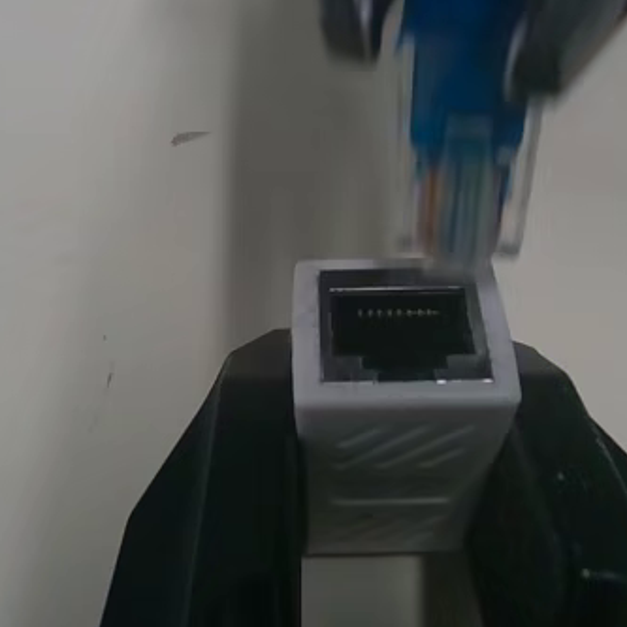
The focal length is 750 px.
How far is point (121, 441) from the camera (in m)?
0.101
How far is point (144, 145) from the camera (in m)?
0.134
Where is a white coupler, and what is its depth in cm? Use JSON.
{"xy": [403, 396], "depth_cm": 6.7}
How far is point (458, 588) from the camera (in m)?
0.087
